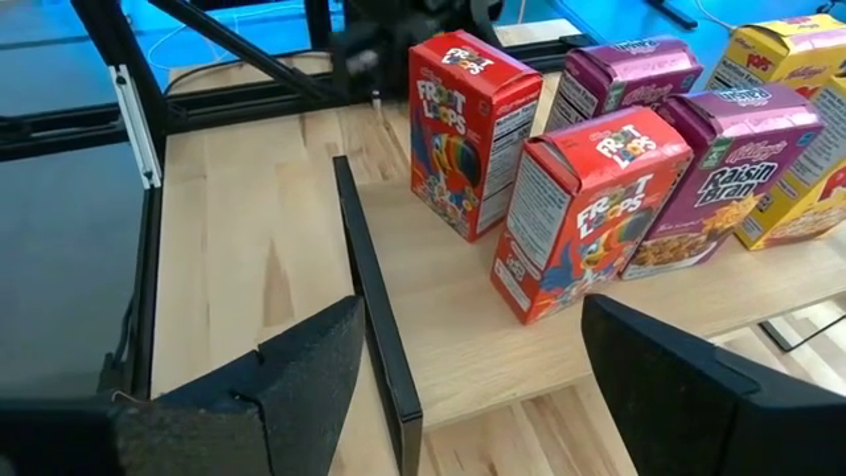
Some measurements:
**What left/right and up/down correction puts the yellow box at [788, 52] dead ahead of the jaws?**
right by 8.6 inches, up by 2.8 inches

**Measure the gap from the fingertips to the Raisin Bran box at [621, 74].**
8.0 inches

**Would the yellow box at [788, 52] remain out ahead of the end effector after it moves 5 inches forward? True or false?**
true

